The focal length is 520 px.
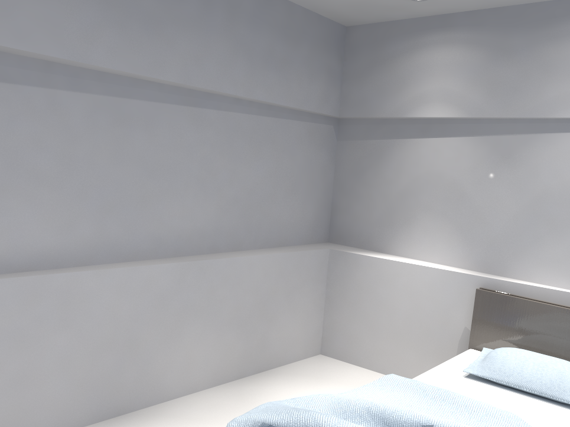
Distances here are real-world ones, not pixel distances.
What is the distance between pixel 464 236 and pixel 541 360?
1.12 metres

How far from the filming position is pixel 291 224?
4.28 meters

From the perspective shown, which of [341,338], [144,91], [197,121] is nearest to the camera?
[144,91]

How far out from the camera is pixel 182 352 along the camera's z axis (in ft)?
11.1

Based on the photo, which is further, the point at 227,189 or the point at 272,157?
the point at 272,157

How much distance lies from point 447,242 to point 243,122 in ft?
5.76

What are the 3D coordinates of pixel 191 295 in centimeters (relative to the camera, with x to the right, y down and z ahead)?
(-60, 53, 339)

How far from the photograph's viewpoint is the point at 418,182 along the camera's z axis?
13.4 ft

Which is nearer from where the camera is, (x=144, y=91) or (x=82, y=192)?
(x=82, y=192)

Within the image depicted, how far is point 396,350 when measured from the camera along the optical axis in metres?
4.00

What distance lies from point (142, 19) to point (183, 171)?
96cm

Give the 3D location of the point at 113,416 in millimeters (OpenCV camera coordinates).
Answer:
(-1009, 1199, 3106)

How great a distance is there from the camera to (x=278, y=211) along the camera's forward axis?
163 inches

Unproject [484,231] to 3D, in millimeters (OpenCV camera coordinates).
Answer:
(1428, 129, 3730)

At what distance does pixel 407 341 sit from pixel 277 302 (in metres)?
1.02

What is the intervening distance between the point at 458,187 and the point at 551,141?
70 cm

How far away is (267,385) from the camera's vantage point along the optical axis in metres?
3.71

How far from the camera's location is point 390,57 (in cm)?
410

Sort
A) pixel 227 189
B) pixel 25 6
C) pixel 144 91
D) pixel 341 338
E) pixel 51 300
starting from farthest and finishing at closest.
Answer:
1. pixel 341 338
2. pixel 227 189
3. pixel 144 91
4. pixel 51 300
5. pixel 25 6

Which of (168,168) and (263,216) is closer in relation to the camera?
(168,168)

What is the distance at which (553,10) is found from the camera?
3.34m

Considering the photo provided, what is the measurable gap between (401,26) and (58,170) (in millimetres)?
2730

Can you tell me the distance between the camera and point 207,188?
358 cm
